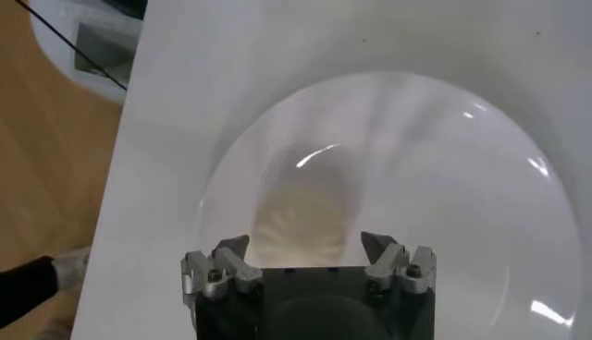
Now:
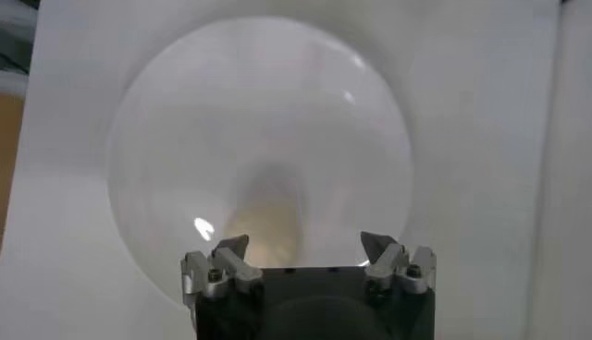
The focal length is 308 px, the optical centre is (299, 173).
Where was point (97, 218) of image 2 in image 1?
[173, 291]
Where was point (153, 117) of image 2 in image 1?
[246, 189]
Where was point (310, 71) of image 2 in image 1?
[436, 149]
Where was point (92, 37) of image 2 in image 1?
[189, 89]
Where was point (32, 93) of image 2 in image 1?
[123, 147]
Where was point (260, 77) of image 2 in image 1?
[374, 151]
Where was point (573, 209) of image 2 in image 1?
out of view
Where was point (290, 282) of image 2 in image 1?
on the gripper
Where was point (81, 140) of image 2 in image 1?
[166, 203]
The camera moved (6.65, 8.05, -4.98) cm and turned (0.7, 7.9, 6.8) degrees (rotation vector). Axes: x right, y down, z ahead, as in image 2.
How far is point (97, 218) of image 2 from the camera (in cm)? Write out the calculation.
Same point in image 1: (173, 291)
Lens distortion: small
Corrected for the turn = (173, 291) rotated by (-0.7, -7.9, -6.8) degrees = (136, 321)
Parallax in y = 321 - 218 = 103 px
Pixels from centre = 321 - 173 = 148 px
Depth = (focal length · move down - pixels from centre · move ahead) / parallax = (308 · 8.05 - 148 · (-4.98)) / 103 = (2479.4 - (-737.04)) / 103 = 3216.44 / 103 = 31.2 cm
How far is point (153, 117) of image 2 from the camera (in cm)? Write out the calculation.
Same point in image 1: (246, 189)
Lens distortion: small
Corrected for the turn = (246, 189) rotated by (-0.7, -7.9, -6.8) degrees = (204, 202)
Parallax in y = 202 - 117 = 85 px
Pixels from centre = 202 - 173 = 29 px
Depth = (focal length · move down - pixels from centre · move ahead) / parallax = (308 · 8.05 - 29 · (-4.98)) / 85 = (2479.4 - (-144.42)) / 85 = 2623.82 / 85 = 30.9 cm
